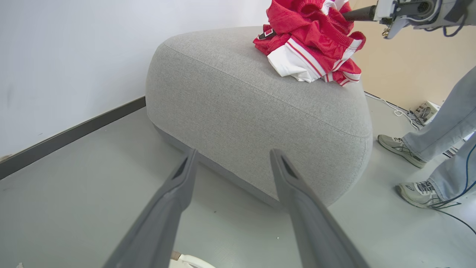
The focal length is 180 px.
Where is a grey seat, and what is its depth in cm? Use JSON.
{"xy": [260, 108], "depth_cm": 33.1}
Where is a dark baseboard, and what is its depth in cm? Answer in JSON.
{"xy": [74, 134], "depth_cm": 49.9}
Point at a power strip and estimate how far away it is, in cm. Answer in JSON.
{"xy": [424, 109], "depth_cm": 146.2}
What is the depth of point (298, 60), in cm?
33.6
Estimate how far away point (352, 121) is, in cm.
31.4
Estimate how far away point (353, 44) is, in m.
0.304
